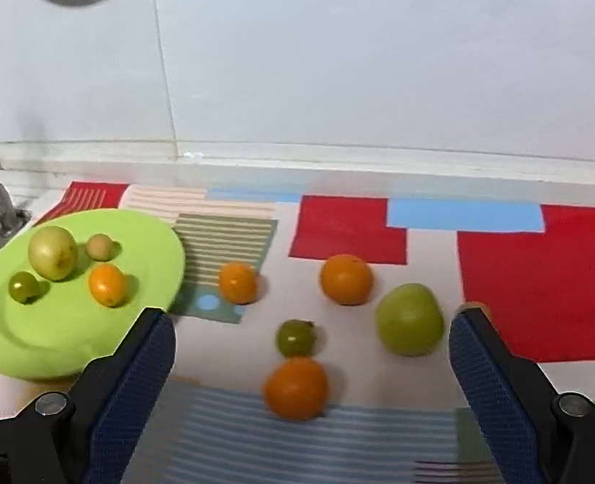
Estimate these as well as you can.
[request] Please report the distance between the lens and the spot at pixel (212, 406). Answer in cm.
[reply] 28 cm
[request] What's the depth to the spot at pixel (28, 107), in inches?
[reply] 19 in
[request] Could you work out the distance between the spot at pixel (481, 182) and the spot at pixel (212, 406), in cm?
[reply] 32 cm
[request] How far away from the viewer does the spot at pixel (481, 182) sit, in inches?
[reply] 16 in
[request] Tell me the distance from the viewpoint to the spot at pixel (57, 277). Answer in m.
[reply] 0.36 m
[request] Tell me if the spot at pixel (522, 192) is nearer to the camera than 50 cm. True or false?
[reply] true
